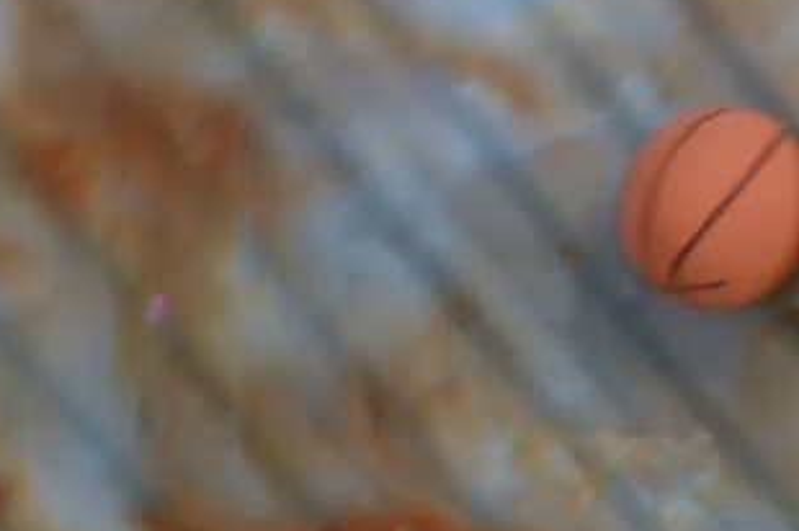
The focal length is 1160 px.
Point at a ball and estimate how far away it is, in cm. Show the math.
Pixel: (722, 189)
Edges: (720, 109), (720, 308)
Size in the image = 308 − 109 = 199 px
True size ≈ 5.8 cm
Distance = focal length × true size ÷ size in the image = 1160 × 5.8 ÷ 199 = 33.8 cm
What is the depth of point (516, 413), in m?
0.392
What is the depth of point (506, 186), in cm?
38.8
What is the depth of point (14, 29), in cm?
38.3
